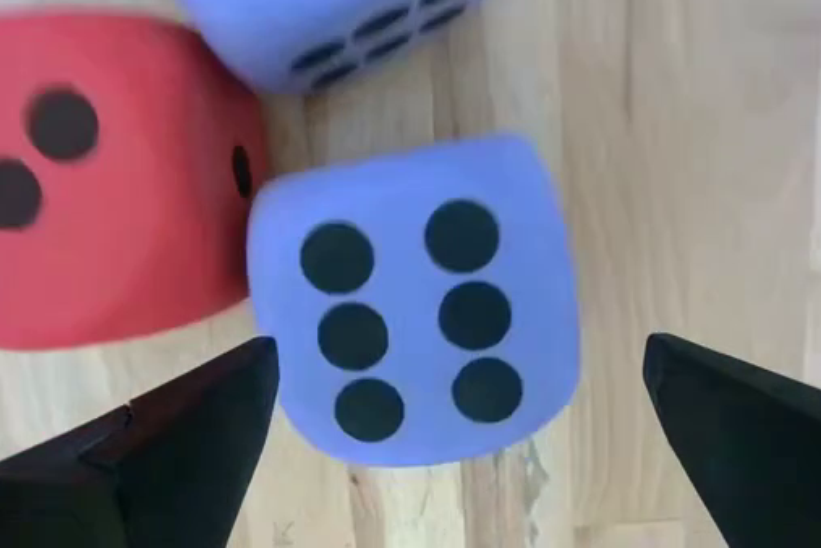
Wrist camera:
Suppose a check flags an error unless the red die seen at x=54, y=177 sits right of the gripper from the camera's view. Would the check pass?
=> No
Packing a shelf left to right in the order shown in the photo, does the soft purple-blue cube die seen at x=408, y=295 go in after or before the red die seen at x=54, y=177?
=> After
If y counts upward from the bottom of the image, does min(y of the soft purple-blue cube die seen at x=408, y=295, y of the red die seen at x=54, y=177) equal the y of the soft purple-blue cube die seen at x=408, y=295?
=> Yes
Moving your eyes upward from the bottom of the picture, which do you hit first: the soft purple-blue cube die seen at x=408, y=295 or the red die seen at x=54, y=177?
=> The soft purple-blue cube die
